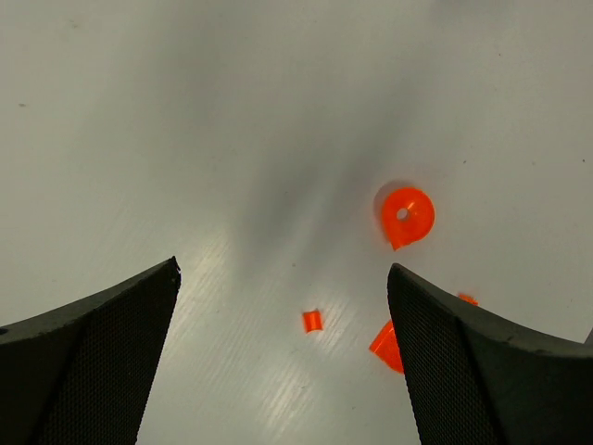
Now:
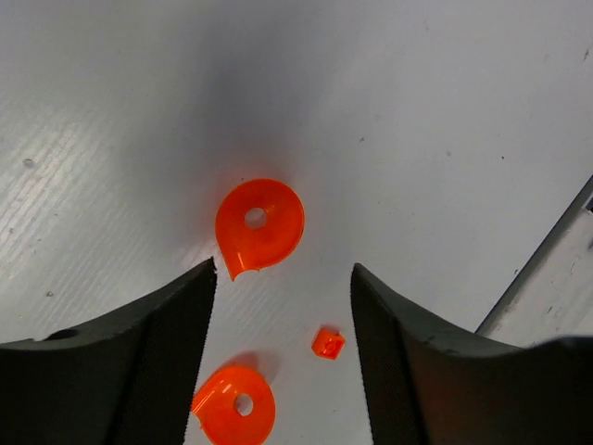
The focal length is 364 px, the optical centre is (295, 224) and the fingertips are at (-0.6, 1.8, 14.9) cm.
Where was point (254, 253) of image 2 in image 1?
[404, 235]
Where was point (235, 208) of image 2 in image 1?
[391, 207]
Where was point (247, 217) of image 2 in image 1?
[398, 214]
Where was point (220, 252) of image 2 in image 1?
[385, 234]
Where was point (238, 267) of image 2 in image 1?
[397, 243]
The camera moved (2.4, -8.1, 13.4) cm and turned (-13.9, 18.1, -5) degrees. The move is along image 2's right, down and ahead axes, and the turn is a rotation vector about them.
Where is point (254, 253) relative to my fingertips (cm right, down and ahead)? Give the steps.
In image 1: (404, 235)
Lens distortion: small
Without the rotation = (404, 235) rotated by (13.9, -18.1, 5) degrees = (289, 151)
Shift in y = 151 - 253 = -102 px
Pixels from centre = 151 - 224 = -73 px
Depth = (focal length * move down - pixels from centre * move ahead) / shift = (364 * (-8.1) - (-73) * 13.4) / (-102) = (-2948.4 - (-978.2)) / (-102) = -1970.2 / (-102) = 19.3 cm
Right of the camera = (x - centre x) * depth / focal length = (254 - 295) * 19.3 / 364 = -2.2 cm
Down from the camera = (y - centre y) * depth / focal length = (253 - 224) * 19.3 / 364 = 1.5 cm
From the fingertips = (right, down, depth) - fingertips = (-2.2, 1.5, 19.3) - (-0.6, 1.8, 14.9) = (-1.6, -0.3, 4.4) cm
Is that point where the fingertips would close? no
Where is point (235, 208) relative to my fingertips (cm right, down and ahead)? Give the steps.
In image 1: (391, 207)
Lens distortion: small
Without the rotation = (391, 207) rotated by (13.9, -18.1, 5) degrees = (280, 121)
Shift in y = 121 - 208 = -87 px
Pixels from centre = 121 - 224 = -103 px
Depth = (focal length * move down - pixels from centre * move ahead) / shift = (364 * (-8.1) - (-103) * 13.4) / (-87) = (-2948.4 - (-1380.2)) / (-87) = -1568.2 / (-87) = 18.0 cm
Right of the camera = (x - centre x) * depth / focal length = (235 - 295) * 18.0 / 364 = -3.0 cm
Down from the camera = (y - centre y) * depth / focal length = (208 - 224) * 18.0 / 364 = -0.8 cm
From the fingertips = (right, down, depth) - fingertips = (-3.0, -0.8, 18.0) - (-0.6, 1.8, 14.9) = (-2.4, -2.6, 3.1) cm
Is that point where the fingertips would close? no
